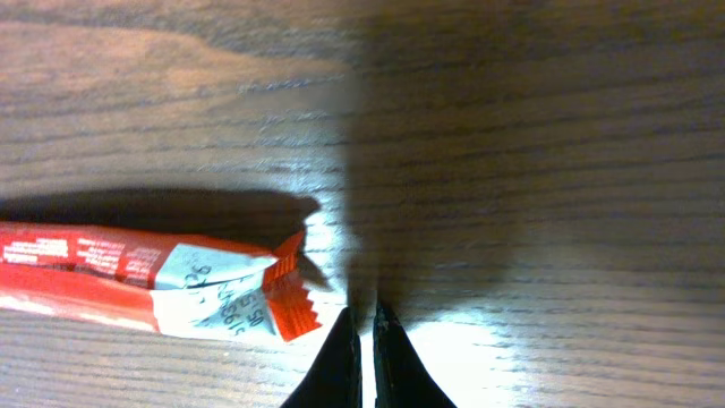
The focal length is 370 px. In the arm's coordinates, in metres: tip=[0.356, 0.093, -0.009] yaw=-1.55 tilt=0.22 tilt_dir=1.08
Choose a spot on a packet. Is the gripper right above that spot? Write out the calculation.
Packet: pixel (193, 287)
Going straight down, the gripper lands at: (361, 327)
Error right in the picture ≈ -0.037 m
Error up in the picture ≈ 0.018 m
Picture right, in the arm's axes = (cos(yaw), sin(yaw)) = (cos(-1.55), sin(-1.55)) = (0.021, -1.000)
Picture up, in the arm's axes = (-sin(yaw), cos(yaw)) = (1.000, 0.021)
Move = error right × picture right + error up × picture up = -0.037 × (0.021, -1.000) + 0.018 × (1.000, 0.021) = (0.017, 0.037) m
New position = tip + move = (0.356, 0.093) + (0.017, 0.037) = (0.373, 0.130) m
Length of the move = √(0.017² + 0.037²) = 0.041 m
Lined up (within 0.02 m)? 0.041 ≥ 0.02, so no
